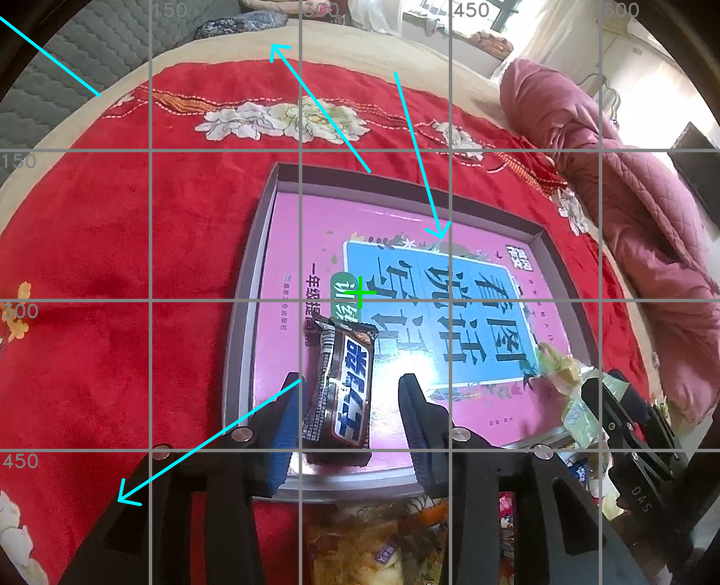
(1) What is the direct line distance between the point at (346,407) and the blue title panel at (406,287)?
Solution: Approximately 10.4 cm.
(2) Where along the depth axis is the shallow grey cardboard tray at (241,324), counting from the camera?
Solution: Approximately 13.8 cm.
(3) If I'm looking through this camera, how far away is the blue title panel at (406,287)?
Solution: Approximately 20.7 cm.
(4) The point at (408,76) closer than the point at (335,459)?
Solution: No.
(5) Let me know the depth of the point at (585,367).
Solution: Approximately 17.9 cm.
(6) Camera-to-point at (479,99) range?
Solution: Approximately 69.5 cm.
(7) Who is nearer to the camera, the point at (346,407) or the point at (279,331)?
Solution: The point at (346,407).
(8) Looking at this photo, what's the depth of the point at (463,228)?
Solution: Approximately 26.9 cm.
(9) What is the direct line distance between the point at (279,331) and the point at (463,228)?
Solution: Approximately 20.6 cm.
